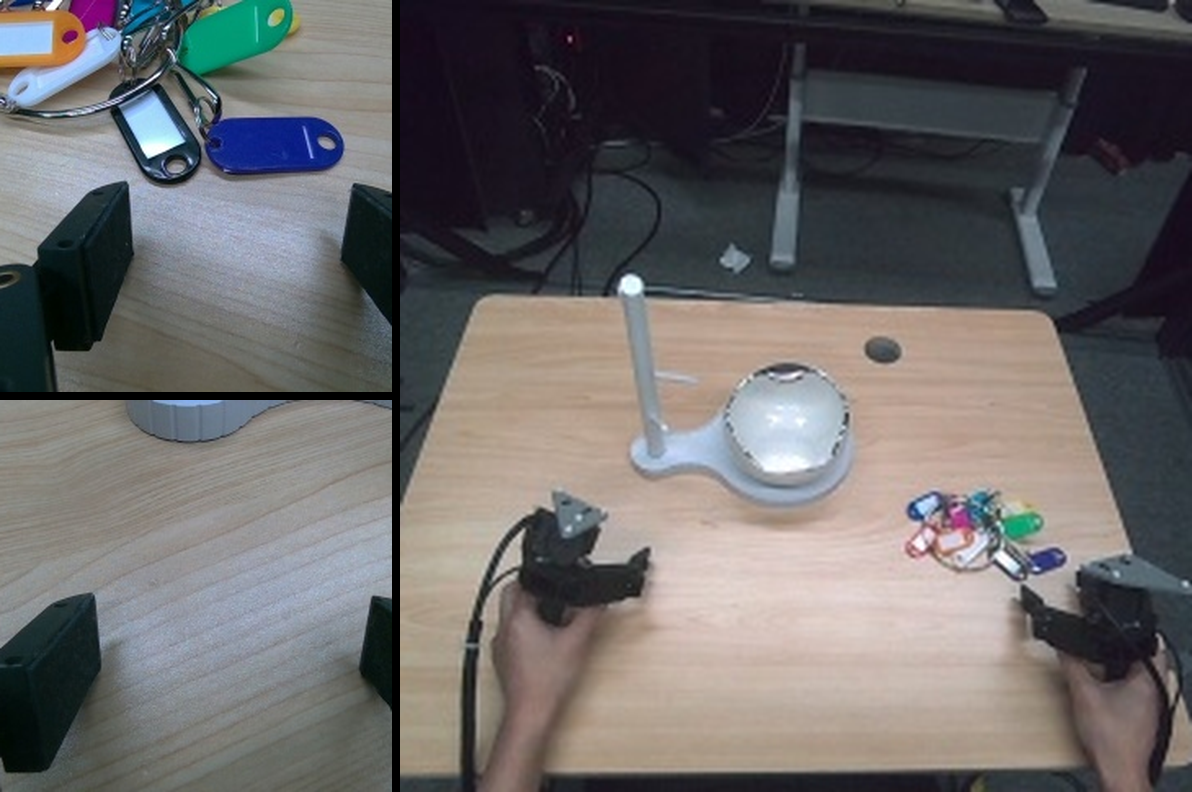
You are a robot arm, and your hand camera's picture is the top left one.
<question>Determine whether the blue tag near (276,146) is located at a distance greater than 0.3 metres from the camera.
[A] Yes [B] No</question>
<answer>B</answer>
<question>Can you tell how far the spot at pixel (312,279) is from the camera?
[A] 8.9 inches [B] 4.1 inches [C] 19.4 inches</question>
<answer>B</answer>
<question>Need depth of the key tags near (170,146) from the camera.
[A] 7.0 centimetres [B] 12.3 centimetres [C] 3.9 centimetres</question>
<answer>B</answer>
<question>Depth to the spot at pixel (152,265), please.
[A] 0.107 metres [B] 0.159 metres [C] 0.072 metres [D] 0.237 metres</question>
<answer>A</answer>
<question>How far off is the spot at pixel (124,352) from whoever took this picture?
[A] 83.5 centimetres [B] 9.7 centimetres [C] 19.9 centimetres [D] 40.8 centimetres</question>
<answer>B</answer>
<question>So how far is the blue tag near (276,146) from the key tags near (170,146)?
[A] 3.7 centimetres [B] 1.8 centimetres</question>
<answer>A</answer>
